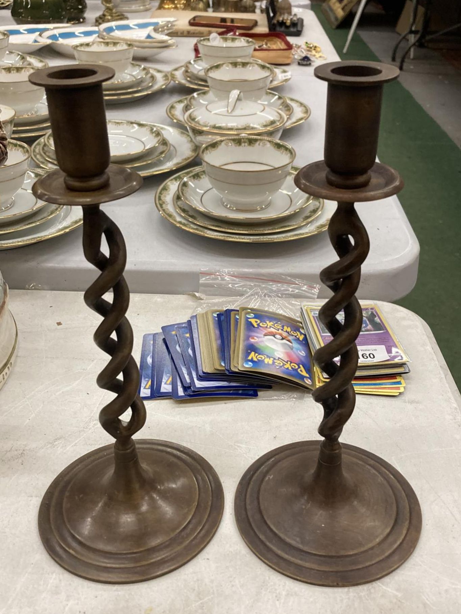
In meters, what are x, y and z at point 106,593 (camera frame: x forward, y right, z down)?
(0.49, -0.10, 0.23)

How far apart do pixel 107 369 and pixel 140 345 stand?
0.27 meters

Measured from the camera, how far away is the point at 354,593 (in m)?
0.49

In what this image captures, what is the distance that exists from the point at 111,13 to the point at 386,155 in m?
1.35

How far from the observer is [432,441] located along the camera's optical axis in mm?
621

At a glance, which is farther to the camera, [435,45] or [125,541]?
[435,45]

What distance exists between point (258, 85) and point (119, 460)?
3.00 ft

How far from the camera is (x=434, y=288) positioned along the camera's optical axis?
1906 mm

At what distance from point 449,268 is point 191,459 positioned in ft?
5.29

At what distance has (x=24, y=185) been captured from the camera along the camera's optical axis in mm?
949

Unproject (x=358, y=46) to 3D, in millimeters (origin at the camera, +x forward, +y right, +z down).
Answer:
(4355, 925, -1887)

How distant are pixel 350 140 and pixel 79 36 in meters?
1.63

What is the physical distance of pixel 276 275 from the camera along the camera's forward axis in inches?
32.6

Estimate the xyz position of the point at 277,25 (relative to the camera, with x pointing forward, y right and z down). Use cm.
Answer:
(205, 16, -96)

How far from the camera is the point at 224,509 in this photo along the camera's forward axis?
55cm

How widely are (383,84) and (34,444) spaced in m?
0.48

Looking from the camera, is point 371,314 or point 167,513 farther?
point 371,314

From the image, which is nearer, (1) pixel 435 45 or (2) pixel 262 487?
(2) pixel 262 487

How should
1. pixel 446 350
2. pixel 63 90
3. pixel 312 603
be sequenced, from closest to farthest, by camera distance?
pixel 63 90 < pixel 312 603 < pixel 446 350

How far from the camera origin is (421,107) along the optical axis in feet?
10.7

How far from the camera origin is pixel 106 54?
52.8 inches

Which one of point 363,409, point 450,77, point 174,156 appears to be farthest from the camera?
point 450,77

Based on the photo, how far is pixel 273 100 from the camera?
129 cm
